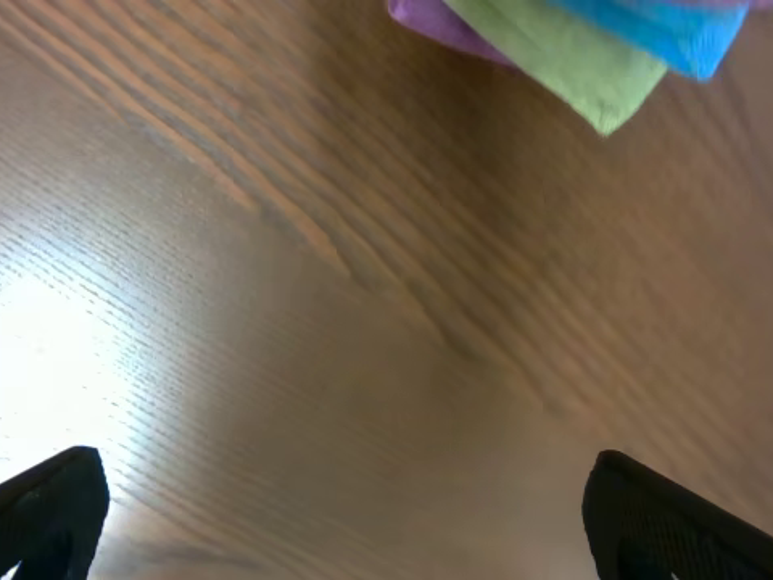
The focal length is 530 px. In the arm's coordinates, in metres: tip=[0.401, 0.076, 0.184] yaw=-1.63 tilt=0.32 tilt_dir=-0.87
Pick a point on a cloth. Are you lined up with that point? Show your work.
Cloth: pixel (596, 71)
Where the gripper would land: (252, 269)
Gap right in the image: about 0.164 m
Gap up in the image: about 0.102 m
Image right, in the arm's axes = (cos(yaw), sin(yaw)) = (cos(-1.63), sin(-1.63)) = (-0.059, -0.998)
Image up, in the arm's axes = (-sin(yaw), cos(yaw)) = (0.998, -0.059)
Move = gap right * image right + gap up * image up = 0.164 * (-0.059, -0.998) + 0.102 * (0.998, -0.059) = (0.092, -0.170) m
Goal = tip + move = (0.401, 0.076) + (0.092, -0.170) = (0.493, -0.094) m
Length of the move = sqrt(0.092^2 + (-0.170)^2) = 0.193 m
Lined up (within 0.02 m)? 0.193 >= 0.02, so no
